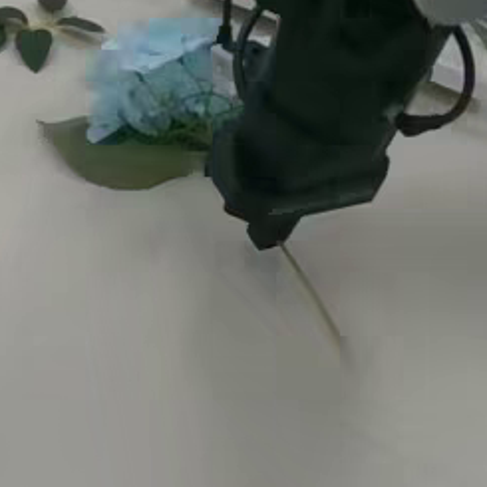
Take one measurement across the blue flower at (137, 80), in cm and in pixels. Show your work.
True size ≈ 9.2 cm
Edges: (90, 82), (213, 77)
Size in the image = √((213 - 90)² + (82 - 77)²) = 123 px
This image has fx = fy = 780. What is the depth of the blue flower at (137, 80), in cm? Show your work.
Depth = focal length × true size / size in the image = 780 × 9.2 / 123 = 58.3 cm
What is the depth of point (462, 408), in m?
0.504
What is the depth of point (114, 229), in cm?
55.0
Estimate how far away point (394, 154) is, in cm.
67.5
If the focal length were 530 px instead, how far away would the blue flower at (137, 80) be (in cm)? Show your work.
Depth = focal length × true size / size in the image = 530 × 9.2 / 123 = 39.6 cm
